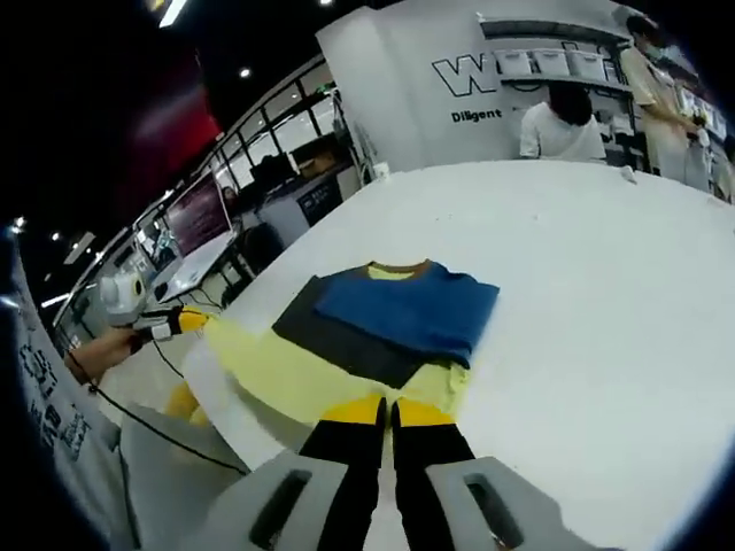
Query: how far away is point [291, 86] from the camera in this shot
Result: 107 inches.
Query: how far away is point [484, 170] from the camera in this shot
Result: 30 inches.
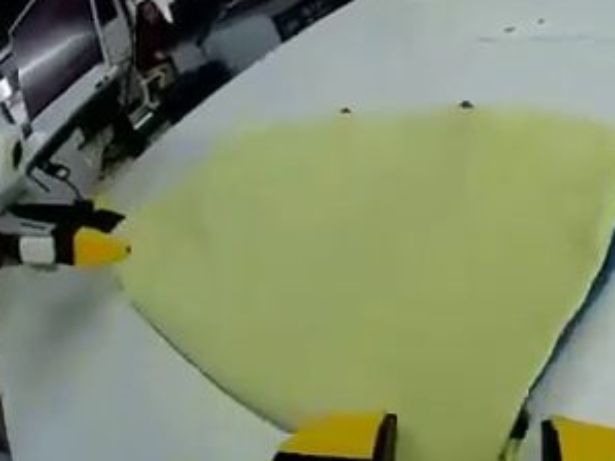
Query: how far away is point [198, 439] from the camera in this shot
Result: 8 inches.
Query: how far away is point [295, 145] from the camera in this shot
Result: 14 inches.
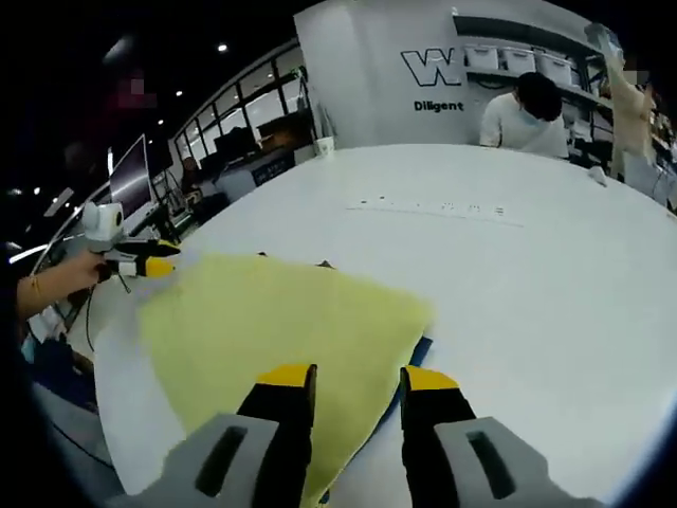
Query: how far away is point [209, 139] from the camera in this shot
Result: 151 inches.
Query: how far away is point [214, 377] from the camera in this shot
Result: 6 inches.
